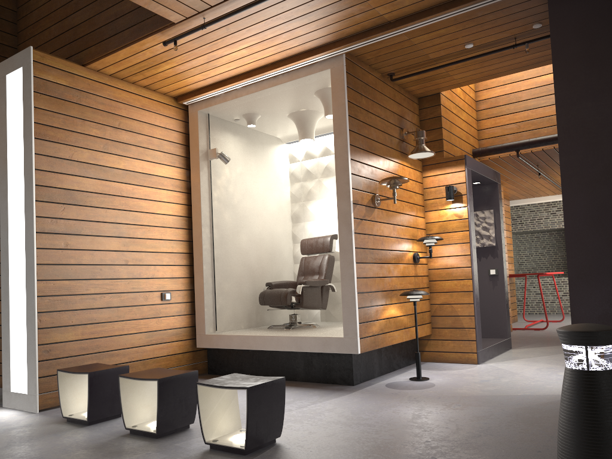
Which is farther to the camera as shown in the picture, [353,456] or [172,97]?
[172,97]

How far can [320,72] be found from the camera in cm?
494

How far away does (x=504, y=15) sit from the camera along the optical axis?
431cm

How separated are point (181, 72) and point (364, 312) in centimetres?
291

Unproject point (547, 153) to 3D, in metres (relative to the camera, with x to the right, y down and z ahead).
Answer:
(3.17, -1.34, 6.94)

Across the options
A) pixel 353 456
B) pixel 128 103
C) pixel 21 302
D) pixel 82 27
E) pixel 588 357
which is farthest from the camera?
pixel 128 103

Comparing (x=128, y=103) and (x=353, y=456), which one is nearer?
(x=353, y=456)

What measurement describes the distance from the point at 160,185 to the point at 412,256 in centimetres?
278

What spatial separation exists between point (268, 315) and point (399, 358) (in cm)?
177

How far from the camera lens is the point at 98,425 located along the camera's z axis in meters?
3.84

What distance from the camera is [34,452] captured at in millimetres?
3230

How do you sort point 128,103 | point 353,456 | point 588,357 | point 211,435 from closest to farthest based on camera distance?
1. point 588,357
2. point 353,456
3. point 211,435
4. point 128,103

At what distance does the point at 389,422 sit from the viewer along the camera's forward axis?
140 inches

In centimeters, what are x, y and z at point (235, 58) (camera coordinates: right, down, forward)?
(-66, -182, 490)

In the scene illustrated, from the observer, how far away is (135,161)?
17.4 ft

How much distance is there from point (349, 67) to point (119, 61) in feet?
6.90

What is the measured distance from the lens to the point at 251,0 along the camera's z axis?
3912mm

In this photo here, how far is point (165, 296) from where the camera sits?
548 centimetres

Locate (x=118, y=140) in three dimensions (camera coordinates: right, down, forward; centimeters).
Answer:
(-183, -113, 516)

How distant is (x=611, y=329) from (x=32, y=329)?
417cm

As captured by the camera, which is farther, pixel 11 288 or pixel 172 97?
pixel 172 97

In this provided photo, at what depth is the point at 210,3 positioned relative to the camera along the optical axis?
3934 mm

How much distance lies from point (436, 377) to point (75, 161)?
393cm
